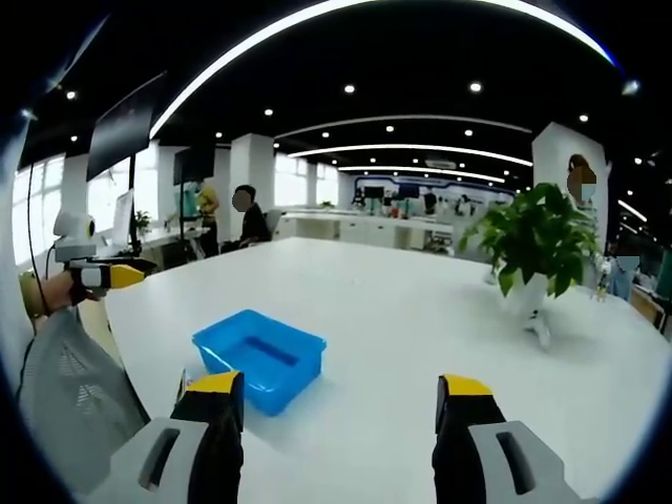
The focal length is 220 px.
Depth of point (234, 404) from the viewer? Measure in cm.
10.8 cm

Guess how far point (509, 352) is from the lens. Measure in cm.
30.1 cm

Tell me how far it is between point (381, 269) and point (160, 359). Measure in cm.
71.0 cm

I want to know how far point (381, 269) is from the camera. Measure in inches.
30.9 in

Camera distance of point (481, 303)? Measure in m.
0.506 m

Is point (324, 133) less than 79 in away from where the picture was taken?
no

